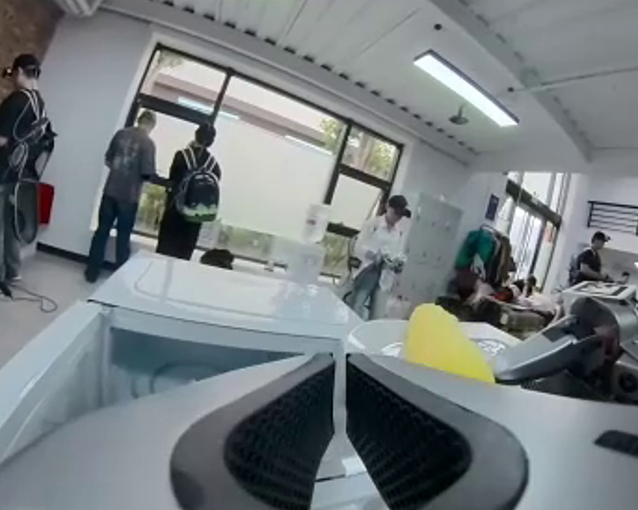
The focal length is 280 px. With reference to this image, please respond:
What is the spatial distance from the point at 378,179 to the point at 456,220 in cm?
128.8

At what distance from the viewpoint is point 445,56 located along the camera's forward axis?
77.43 inches

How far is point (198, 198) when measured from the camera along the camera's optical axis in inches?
84.79

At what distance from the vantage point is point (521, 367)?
19.4cm

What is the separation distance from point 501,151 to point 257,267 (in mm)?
3724

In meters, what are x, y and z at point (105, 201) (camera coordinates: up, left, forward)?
(0.421, 1.917, 2.175)

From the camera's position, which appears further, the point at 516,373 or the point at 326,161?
the point at 326,161

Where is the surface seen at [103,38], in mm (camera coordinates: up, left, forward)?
(2209, 2376, 2081)

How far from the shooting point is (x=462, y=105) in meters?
2.670

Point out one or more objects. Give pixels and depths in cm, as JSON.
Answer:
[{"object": "corn", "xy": [449, 345], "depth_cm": 20.1}]

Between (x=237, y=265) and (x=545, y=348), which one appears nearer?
(x=545, y=348)

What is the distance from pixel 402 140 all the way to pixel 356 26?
78.63 inches

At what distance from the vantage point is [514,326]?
3.619 m

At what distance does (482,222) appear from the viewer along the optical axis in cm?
442.6

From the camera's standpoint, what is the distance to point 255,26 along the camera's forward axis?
2.375m

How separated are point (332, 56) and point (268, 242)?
2.406 m

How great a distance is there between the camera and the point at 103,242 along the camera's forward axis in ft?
7.479

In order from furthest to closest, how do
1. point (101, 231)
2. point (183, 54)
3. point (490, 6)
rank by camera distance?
point (183, 54), point (101, 231), point (490, 6)
